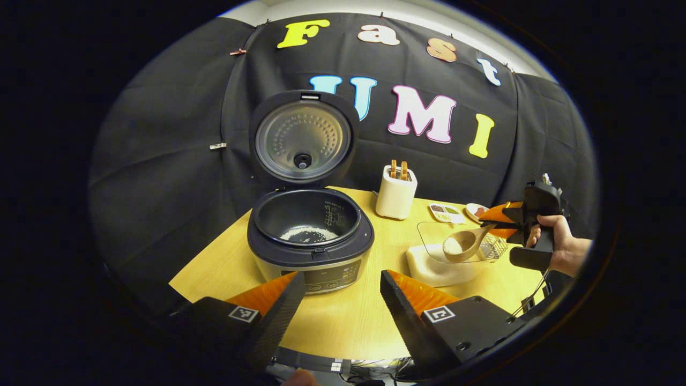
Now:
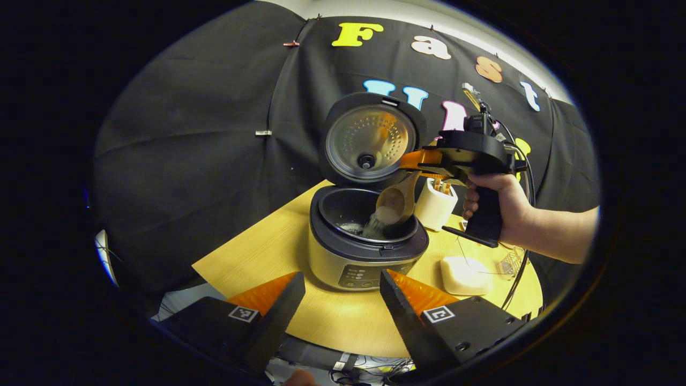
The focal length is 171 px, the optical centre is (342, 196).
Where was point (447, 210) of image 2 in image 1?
[408, 197]
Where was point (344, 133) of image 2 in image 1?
[273, 136]
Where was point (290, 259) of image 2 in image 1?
[249, 268]
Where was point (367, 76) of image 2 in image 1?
[313, 73]
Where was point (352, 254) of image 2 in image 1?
[284, 261]
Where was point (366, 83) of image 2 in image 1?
[312, 80]
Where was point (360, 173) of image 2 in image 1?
[300, 173]
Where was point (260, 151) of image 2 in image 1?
[217, 165]
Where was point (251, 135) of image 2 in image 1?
[205, 151]
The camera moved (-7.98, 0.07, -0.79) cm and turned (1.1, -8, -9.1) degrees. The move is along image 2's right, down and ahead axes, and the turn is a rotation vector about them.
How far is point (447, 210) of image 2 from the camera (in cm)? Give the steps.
Match in image 1: (408, 197)
Lens distortion: too large to triangulate
Estimated depth: about 53.5 cm
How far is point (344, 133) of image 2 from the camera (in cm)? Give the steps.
Match in image 1: (273, 136)
Lens distortion: too large to triangulate
Estimated depth: about 34.7 cm
